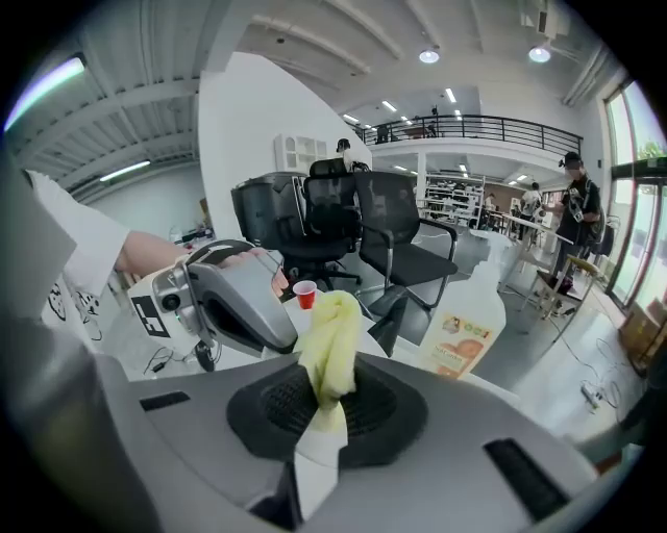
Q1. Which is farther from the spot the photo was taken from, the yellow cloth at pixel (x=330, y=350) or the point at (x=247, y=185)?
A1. the point at (x=247, y=185)

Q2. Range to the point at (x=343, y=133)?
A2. approx. 9.3 feet

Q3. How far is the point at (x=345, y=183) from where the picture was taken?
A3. approx. 4.1 feet

